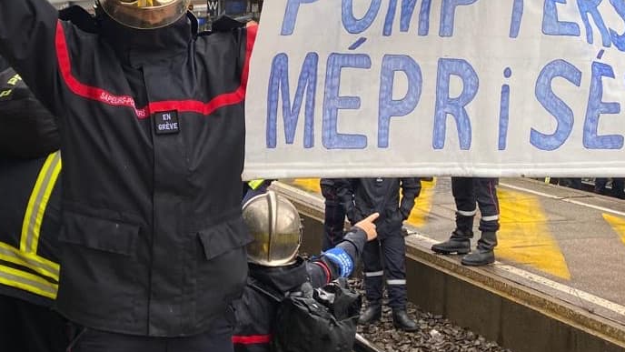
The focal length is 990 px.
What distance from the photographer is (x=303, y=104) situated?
3592 millimetres

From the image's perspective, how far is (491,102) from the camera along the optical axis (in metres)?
4.02

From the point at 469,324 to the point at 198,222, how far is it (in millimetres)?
6547

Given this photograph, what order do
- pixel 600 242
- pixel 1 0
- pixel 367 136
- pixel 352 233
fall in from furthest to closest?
pixel 600 242 → pixel 352 233 → pixel 367 136 → pixel 1 0

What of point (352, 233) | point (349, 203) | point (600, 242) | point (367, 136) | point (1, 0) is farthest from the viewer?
point (600, 242)

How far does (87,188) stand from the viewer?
9.26 ft

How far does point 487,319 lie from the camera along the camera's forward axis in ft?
28.9

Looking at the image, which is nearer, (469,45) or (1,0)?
(1,0)

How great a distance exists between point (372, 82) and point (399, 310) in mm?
5375

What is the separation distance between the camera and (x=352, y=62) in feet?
12.3

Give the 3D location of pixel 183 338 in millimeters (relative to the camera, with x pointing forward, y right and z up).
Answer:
(2907, -381, -483)

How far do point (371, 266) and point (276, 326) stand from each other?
537 cm

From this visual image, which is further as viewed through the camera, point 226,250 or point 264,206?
point 264,206

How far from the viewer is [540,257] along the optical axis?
991 centimetres

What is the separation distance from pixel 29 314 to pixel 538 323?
17.3 ft

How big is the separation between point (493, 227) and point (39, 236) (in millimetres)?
6478

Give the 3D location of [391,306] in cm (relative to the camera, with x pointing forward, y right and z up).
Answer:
(901, 68, -116)

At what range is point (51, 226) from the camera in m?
2.97

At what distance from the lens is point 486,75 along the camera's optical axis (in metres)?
4.01

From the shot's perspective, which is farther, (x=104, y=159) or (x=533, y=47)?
(x=533, y=47)

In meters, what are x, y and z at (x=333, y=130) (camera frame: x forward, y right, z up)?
(3.70, 0.07, 0.17)

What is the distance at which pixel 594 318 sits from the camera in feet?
25.1

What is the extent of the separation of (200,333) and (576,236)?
28.7 ft
